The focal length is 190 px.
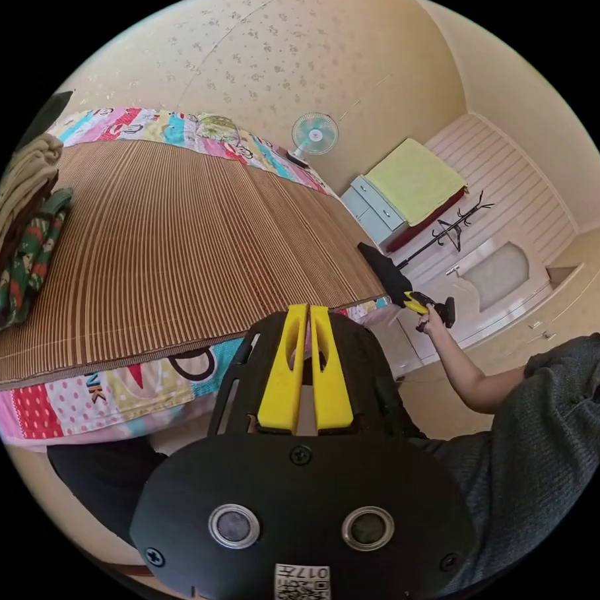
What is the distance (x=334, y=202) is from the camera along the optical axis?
3.763ft

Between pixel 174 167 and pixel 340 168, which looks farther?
pixel 340 168

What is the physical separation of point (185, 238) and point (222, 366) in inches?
10.69

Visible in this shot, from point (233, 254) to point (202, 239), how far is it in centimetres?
7.6

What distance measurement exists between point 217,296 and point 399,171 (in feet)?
8.279

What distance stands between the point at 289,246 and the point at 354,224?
0.742m

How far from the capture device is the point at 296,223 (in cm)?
65.4

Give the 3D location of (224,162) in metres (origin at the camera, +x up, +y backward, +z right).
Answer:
(0.588, -0.639, -0.329)

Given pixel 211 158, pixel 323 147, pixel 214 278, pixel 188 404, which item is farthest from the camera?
pixel 323 147

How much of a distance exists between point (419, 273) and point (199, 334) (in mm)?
2520

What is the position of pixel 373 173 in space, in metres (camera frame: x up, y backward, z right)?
(1.644, -1.981, 0.918)

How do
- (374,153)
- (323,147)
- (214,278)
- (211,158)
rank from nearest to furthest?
(214,278), (211,158), (323,147), (374,153)

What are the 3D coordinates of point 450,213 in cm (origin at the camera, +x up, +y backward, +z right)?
(107.1, -164.0, 177.6)

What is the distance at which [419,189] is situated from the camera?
1.653 metres

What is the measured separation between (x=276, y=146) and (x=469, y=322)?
9.447 feet

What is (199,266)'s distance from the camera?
1.071 ft

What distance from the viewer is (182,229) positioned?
34.7 cm

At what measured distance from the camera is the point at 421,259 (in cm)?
204.1

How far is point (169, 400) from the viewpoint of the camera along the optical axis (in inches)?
7.88

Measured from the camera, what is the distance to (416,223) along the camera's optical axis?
5.682ft

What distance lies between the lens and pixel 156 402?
0.612 ft

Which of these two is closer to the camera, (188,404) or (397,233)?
(188,404)

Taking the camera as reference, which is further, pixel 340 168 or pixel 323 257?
pixel 340 168
